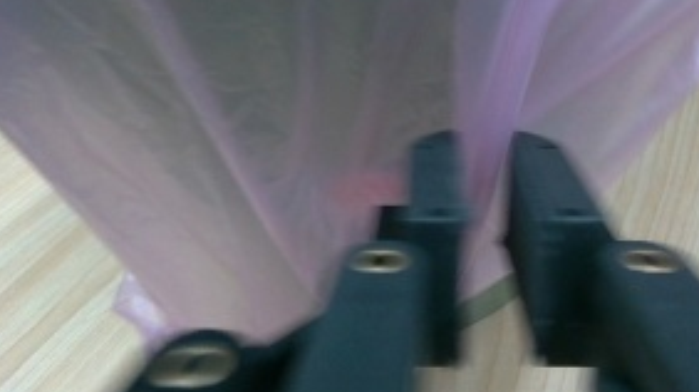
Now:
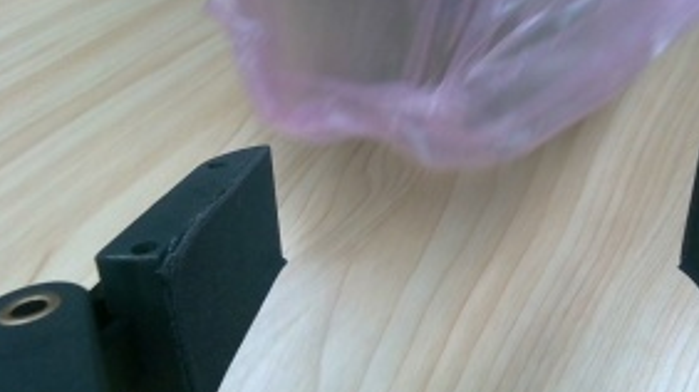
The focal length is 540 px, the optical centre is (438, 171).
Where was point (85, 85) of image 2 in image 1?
[29, 321]
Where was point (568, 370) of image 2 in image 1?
out of view
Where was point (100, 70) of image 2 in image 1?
[44, 299]
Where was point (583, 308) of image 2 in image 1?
out of view
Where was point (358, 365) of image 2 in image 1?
out of view
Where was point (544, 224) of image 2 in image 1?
out of view
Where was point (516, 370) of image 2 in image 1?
out of view
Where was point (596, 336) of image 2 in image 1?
out of view
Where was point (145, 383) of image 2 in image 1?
on the gripper
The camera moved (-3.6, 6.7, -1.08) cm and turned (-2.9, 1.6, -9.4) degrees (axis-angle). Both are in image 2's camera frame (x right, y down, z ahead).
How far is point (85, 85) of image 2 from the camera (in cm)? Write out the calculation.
Match in image 1: (29, 321)
Lens distortion: small
Without the rotation = (29, 321) rotated by (2.9, -1.6, 9.4) degrees = (-8, 225)
Parallax in y = 225 − 85 = 140 px
Pixels from centre = 225 − 171 = 54 px
Depth = (focal length × move down − pixels from centre × move ahead) / parallax = (540 × 6.7 − 54 × (-1.08)) / 140 = (3618 − (-58.32)) / 140 = 3676.32 / 140 = 26.3 cm
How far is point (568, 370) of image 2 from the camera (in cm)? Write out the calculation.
Match in image 1: out of view, so can't triangulate
Estimated depth ≈ 17.9 cm
